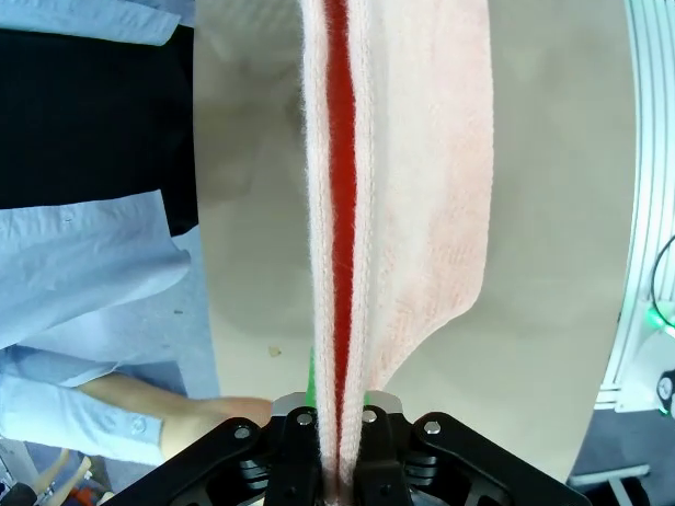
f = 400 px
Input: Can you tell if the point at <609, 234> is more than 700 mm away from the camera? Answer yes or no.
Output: No
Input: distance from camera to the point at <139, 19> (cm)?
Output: 37.5 cm
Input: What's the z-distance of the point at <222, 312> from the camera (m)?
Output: 0.559 m
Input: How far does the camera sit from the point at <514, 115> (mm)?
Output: 428 mm
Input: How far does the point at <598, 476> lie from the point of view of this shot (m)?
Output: 1.475 m
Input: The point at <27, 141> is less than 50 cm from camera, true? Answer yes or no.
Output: Yes
